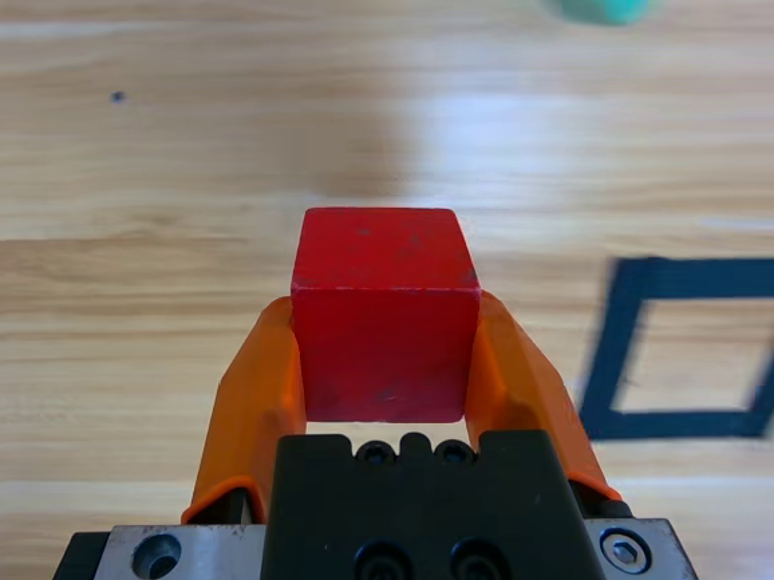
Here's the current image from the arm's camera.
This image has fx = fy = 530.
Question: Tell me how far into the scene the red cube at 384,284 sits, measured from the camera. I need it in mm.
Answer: 111 millimetres

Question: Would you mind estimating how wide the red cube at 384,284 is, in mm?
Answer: 39 millimetres

